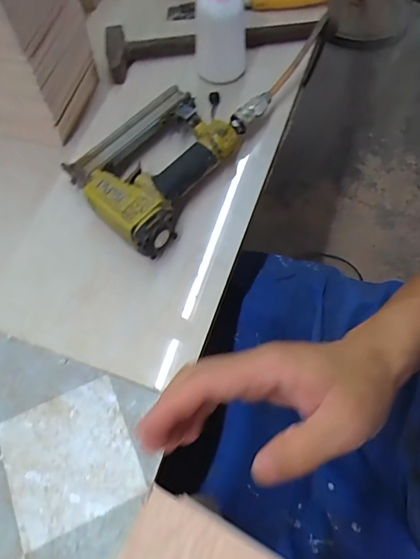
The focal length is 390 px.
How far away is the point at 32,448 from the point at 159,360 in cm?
13.2

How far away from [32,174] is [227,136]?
22.8 cm

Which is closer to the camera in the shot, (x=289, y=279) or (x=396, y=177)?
(x=289, y=279)

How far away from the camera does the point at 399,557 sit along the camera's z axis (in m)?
0.32

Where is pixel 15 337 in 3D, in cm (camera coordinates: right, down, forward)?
(-19.2, 5.7, 38.0)

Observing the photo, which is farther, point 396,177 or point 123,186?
point 396,177

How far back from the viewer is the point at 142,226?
0.37 m

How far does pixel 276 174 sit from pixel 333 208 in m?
0.22

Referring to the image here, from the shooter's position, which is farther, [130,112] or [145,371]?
[130,112]

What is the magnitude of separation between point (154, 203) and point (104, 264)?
0.08 meters

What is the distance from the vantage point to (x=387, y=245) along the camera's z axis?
3.901 feet

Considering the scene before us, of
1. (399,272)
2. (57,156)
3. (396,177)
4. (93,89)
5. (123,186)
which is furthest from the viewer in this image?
(396,177)

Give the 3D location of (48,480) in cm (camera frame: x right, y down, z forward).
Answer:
(-13.6, 17.0, 32.6)

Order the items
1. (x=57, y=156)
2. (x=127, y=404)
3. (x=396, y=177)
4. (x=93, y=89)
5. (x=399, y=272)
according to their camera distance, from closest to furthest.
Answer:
(x=127, y=404) < (x=57, y=156) < (x=93, y=89) < (x=399, y=272) < (x=396, y=177)

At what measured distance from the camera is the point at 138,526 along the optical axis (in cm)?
17.3

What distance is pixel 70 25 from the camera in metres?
0.45

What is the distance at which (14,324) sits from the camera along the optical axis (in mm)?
384

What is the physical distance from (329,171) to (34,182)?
3.505 ft

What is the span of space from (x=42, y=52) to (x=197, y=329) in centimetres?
33.0

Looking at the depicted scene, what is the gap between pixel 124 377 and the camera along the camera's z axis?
1.179 feet

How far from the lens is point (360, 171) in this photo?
129.2 cm

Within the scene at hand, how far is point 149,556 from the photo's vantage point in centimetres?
16.7

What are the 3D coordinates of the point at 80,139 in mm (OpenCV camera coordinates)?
(-162, -176, 482)
